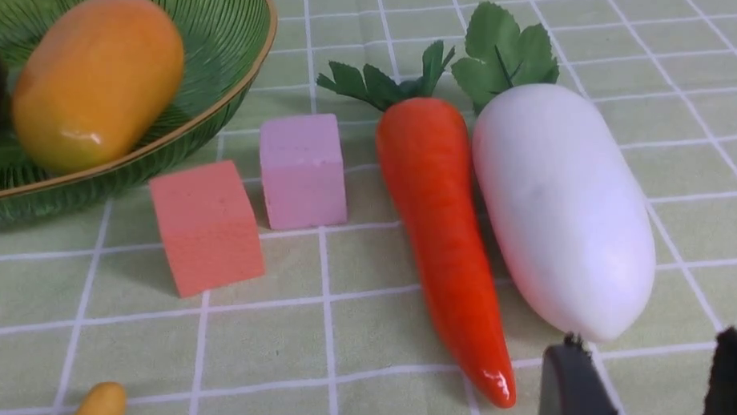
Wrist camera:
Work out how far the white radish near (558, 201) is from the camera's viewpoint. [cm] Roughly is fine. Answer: 28
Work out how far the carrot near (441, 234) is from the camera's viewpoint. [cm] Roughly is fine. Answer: 30
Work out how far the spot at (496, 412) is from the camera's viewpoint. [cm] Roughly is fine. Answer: 27
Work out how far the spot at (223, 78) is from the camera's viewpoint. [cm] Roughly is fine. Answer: 40
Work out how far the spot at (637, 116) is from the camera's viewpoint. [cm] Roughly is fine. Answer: 41
